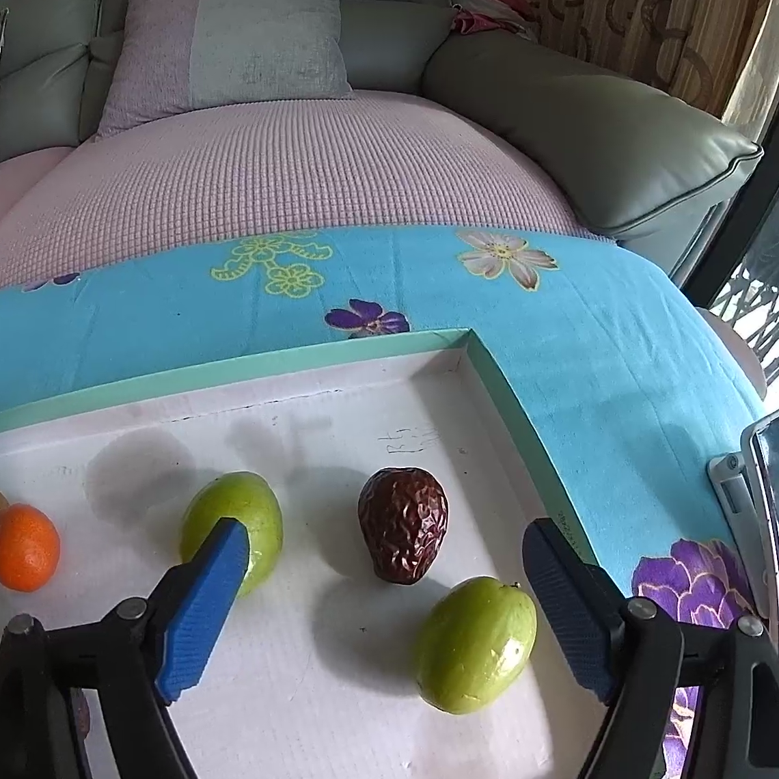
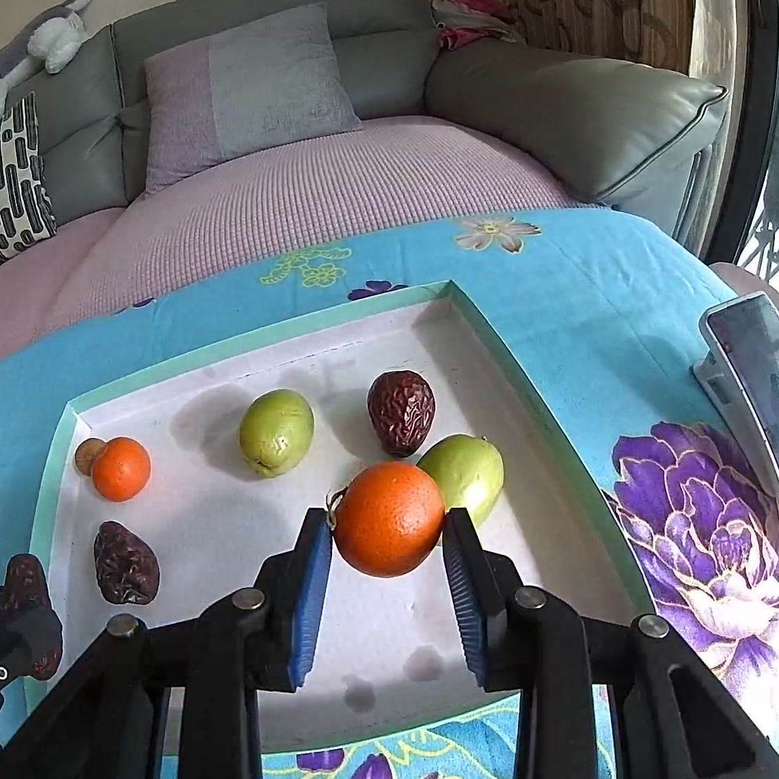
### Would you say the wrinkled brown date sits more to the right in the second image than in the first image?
no

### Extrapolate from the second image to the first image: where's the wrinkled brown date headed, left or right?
right

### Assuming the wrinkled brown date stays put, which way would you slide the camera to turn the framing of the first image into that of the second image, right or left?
right

